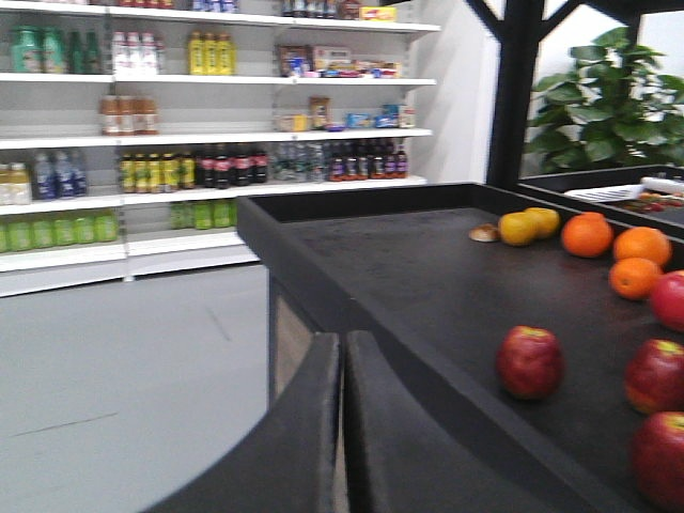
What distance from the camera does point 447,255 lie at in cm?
110.0

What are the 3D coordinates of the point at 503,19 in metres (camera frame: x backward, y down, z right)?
(-1.350, -0.561, 0.419)

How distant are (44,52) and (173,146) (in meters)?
0.73

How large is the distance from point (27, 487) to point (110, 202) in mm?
1538

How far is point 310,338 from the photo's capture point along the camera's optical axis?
106.3 centimetres

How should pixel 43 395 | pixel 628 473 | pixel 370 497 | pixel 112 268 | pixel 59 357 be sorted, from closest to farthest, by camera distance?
1. pixel 370 497
2. pixel 628 473
3. pixel 43 395
4. pixel 59 357
5. pixel 112 268

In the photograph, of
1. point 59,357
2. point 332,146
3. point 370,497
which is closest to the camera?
point 370,497

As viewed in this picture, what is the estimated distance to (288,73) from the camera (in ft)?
9.67

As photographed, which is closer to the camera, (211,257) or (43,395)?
(43,395)

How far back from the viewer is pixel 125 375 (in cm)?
186.3

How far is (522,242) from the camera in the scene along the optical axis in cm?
116.3

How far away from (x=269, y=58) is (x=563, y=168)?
5.670 feet

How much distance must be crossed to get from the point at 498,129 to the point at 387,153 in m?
1.79

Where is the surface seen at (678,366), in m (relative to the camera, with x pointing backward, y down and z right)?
(-0.549, 0.130, 0.350)

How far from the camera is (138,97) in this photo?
9.011 ft

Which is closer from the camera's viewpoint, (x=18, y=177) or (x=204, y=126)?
(x=18, y=177)

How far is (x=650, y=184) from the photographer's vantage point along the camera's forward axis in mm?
1667

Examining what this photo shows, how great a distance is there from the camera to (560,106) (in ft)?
9.38

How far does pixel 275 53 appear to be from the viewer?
3.04 metres

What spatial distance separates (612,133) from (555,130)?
14.66 inches

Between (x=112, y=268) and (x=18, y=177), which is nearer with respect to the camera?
(x=18, y=177)

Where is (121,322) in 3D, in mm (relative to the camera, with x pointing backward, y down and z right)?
(-2251, 346, -919)

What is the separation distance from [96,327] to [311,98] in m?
1.76
